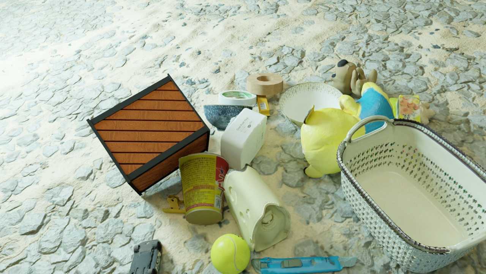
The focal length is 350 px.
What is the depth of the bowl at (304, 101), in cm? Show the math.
Opposite edges: (283, 115), (337, 89)
Real size ~ 13.7 cm
Size in the image = sqrt((337 - 283)**2 + (115 - 89)**2) = 60 px
Distance from the camera = focal length * real size / size in the image = 350 * 13.7 / 60 = 79.9 cm
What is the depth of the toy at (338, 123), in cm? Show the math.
Opposite edges: (304, 172), (385, 93)
Real size ~ 22.4 cm
Size in the image = sqrt((385 - 304)**2 + (172 - 93)**2) = 113 px
Distance from the camera = focal length * real size / size in the image = 350 * 22.4 / 113 = 69.4 cm
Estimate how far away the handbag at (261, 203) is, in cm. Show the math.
Opposite edges: (230, 169), (274, 244)
Real size ~ 15.3 cm
Size in the image = sqrt((274 - 230)**2 + (244 - 169)**2) = 87 px
Distance from the camera = focal length * real size / size in the image = 350 * 15.3 / 87 = 61.6 cm
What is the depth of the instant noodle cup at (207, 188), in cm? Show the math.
Opposite edges: (203, 152), (203, 224)
Real size ~ 13.7 cm
Size in the image = 224 - 152 = 72 px
Distance from the camera = focal length * real size / size in the image = 350 * 13.7 / 72 = 66.6 cm
